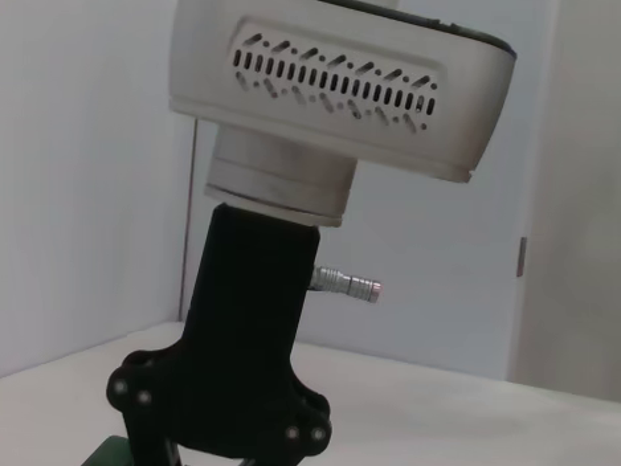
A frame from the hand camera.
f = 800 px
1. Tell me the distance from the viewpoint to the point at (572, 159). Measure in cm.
165.6 cm
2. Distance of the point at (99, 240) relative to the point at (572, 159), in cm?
114.6 cm
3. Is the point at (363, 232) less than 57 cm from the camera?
no
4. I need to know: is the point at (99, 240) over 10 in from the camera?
yes
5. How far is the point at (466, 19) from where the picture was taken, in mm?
818 mm
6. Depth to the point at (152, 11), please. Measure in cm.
82.6 cm
